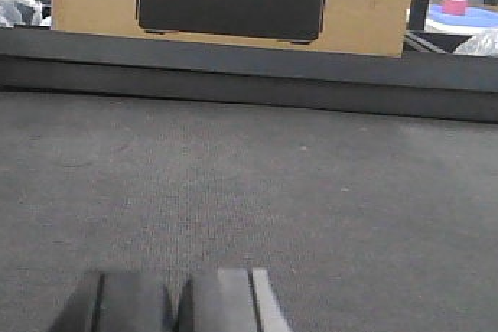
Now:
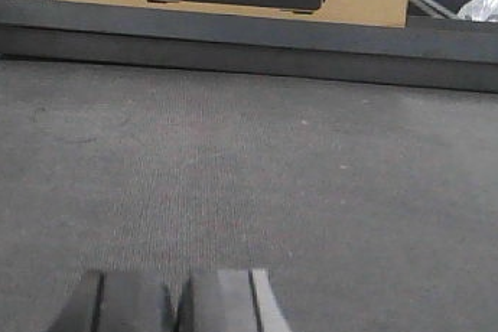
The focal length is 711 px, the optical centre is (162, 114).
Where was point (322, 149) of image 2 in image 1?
[323, 173]
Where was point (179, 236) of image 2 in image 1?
[179, 253]
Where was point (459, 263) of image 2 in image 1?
[468, 279]
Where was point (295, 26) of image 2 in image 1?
[292, 56]
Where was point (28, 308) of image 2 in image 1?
[22, 321]
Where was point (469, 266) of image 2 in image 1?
[479, 282]
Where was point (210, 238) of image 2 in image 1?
[210, 256]
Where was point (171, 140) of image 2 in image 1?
[169, 164]
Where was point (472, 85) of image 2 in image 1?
[472, 115]
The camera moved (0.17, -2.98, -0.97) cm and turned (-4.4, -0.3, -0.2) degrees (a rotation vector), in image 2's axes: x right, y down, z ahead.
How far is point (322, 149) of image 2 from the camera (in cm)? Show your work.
Match in image 1: (323, 173)
Lens distortion: small
With the camera's turn undone = (323, 173) rotated by (4.4, 0.3, 0.2) degrees = (326, 119)
Parallax in y = 119 - 149 = -30 px
Pixels from centre = 119 - 114 = 5 px
Depth = (focal length * move down - pixels from centre * move ahead) / parallax = (711 * (-2.98) - 5 * (-0.97)) / (-30) = (-2118.78 - (-4.85)) / (-30) = -2113.93 / (-30) = 70.5 cm
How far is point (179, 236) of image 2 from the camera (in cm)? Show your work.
Match in image 1: (179, 253)
Lens distortion: small
With the camera's turn undone = (179, 253) rotated by (4.4, 0.3, 0.2) degrees = (182, 197)
Parallax in y = 197 - 236 = -39 px
Pixels from centre = 197 - 114 = 83 px
Depth = (focal length * move down - pixels from centre * move ahead) / parallax = (711 * (-2.98) - 83 * (-0.97)) / (-39) = (-2118.78 - (-80.51)) / (-39) = -2038.27 / (-39) = 52.3 cm
